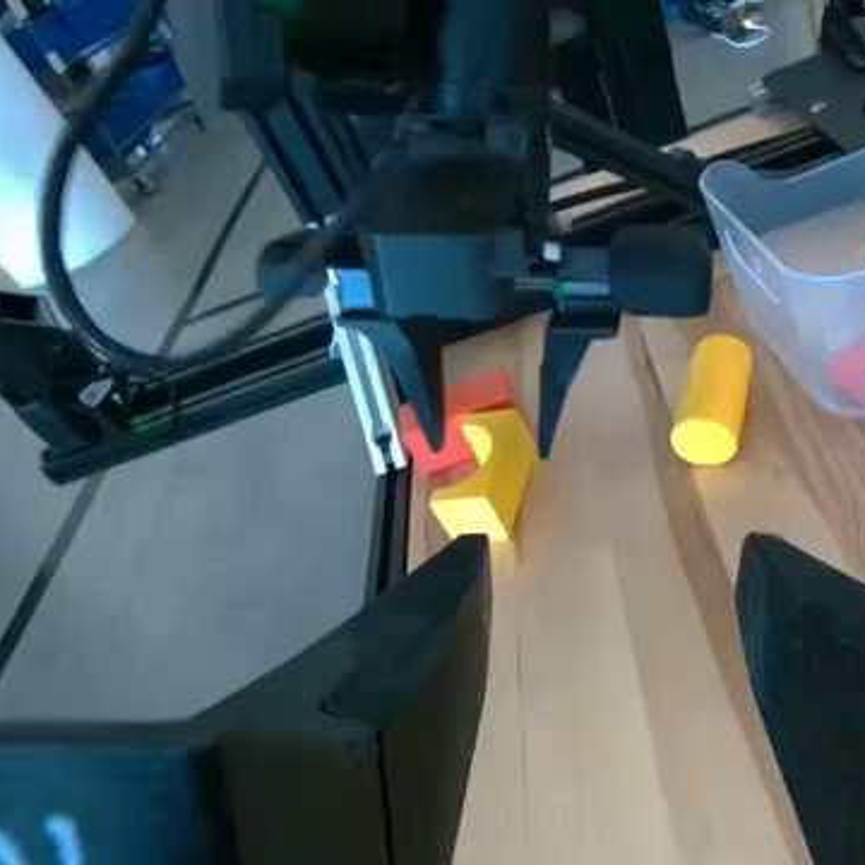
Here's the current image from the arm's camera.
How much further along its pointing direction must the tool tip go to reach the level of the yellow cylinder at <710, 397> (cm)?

~24.2 cm.

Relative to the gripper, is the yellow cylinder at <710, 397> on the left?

Nope.

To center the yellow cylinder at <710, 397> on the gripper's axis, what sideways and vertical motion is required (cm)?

Right: 6.5 cm, then down: 5.2 cm.

